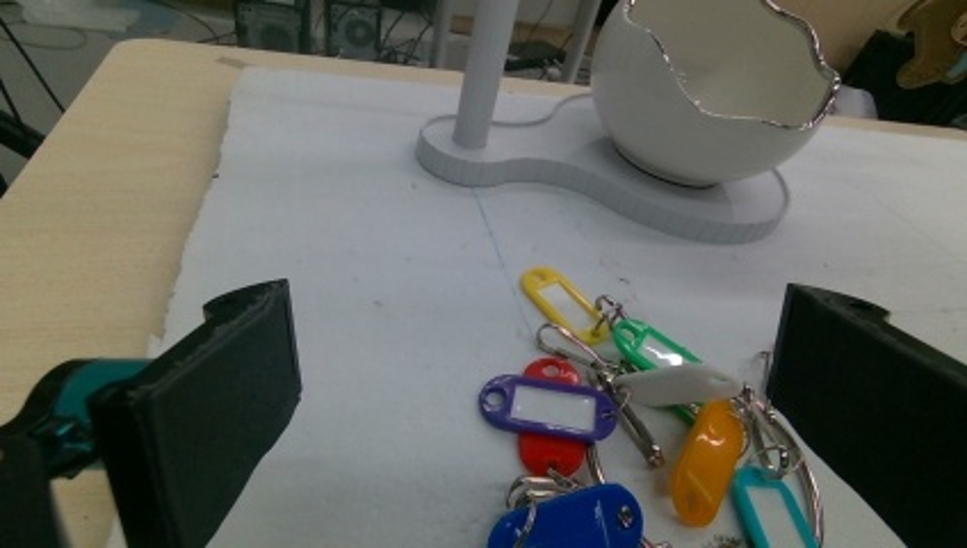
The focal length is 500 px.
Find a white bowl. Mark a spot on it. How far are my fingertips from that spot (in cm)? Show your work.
Where the fingertips would meet: pixel (528, 301), depth ≈ 11.2 cm
White bowl: pixel (717, 83), depth ≈ 33.3 cm
Ahead = object depth - fingertip depth = 33.3 - 11.2 = 22.1 cm
Right of the fingertips ≈ 14.9 cm
Down from the fingertips ≈ -13.5 cm
Straight-line distance = sqrt(ahead^2 + right^2 + down^2) = sqrt(22.1^2 + 14.9^2 + (-13.5)^2) = 29.9 cm
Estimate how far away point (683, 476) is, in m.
0.158
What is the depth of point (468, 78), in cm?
26.1
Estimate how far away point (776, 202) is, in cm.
31.5
